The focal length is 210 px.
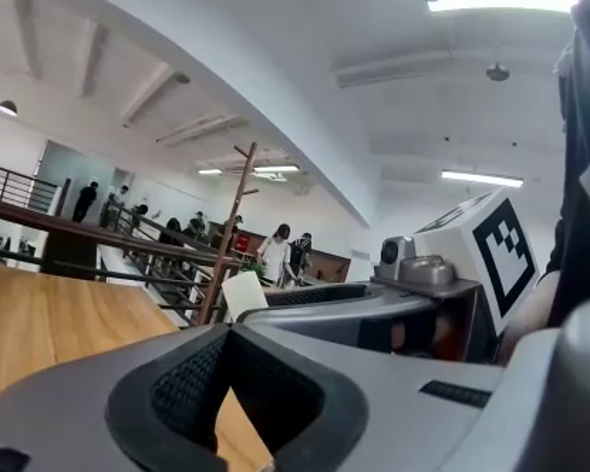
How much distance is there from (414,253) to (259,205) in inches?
220.62

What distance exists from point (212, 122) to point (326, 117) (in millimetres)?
2521

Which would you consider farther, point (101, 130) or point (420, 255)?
point (101, 130)

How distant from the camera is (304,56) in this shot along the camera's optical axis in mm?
1848

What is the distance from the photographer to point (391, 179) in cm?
435.5

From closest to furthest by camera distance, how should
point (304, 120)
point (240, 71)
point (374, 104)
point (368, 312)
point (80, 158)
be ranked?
1. point (368, 312)
2. point (240, 71)
3. point (304, 120)
4. point (374, 104)
5. point (80, 158)

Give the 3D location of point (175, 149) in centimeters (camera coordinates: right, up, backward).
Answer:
(-317.3, 239.0, -495.0)

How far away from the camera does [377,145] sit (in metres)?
3.608

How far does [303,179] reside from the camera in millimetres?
5116

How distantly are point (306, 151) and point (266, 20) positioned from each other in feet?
4.123

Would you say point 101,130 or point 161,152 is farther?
point 161,152

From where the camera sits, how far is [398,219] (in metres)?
4.215

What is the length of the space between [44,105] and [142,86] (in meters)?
2.646

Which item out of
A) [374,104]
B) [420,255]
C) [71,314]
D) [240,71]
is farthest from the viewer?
[374,104]

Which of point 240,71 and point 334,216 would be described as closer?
point 240,71

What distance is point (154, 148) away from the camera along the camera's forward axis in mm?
4780

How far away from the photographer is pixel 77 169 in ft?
11.311

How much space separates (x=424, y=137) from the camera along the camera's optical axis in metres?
3.079

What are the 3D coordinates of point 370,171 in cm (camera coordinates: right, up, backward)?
(137.4, 112.1, -381.8)

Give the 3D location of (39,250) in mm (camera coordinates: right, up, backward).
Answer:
(-3934, -347, -1857)

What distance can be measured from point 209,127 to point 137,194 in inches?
103.23

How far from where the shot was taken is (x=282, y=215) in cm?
533.8

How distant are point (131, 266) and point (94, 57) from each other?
3.965 meters
